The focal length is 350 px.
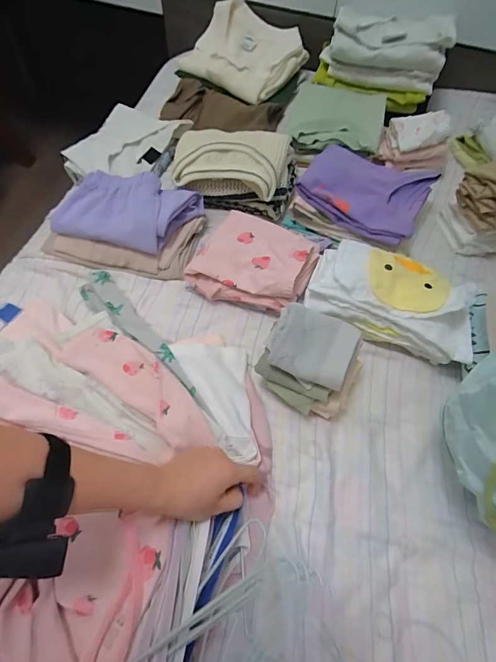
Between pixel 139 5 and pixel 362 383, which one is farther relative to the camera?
pixel 139 5

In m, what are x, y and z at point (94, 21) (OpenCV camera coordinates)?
(-0.414, -0.833, 0.953)

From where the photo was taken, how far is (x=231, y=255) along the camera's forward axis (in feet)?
1.870

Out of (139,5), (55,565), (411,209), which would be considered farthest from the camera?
(139,5)

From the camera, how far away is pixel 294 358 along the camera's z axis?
42.7cm

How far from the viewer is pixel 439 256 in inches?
24.65

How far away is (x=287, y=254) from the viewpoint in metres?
0.565

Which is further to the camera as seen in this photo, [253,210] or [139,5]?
[139,5]

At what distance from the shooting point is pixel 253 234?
592mm

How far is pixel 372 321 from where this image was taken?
1.649ft

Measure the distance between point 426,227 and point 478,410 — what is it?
422 millimetres

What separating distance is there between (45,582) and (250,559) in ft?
0.723

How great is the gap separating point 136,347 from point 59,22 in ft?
3.582

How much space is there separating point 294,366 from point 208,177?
1.245 feet

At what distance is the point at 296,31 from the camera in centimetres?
79.0

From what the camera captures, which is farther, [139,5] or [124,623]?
[139,5]

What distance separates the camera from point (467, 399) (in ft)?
1.229

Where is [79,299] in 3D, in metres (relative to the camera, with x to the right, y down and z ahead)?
(-0.276, -0.052, 0.581)

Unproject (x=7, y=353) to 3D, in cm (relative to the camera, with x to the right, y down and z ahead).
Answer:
(-33.8, 3.1, 49.8)

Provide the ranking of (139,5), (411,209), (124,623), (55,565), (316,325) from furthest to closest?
(139,5) > (411,209) > (316,325) > (124,623) > (55,565)

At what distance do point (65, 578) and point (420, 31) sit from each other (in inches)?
40.38

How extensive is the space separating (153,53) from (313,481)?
1150mm

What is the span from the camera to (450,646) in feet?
1.236
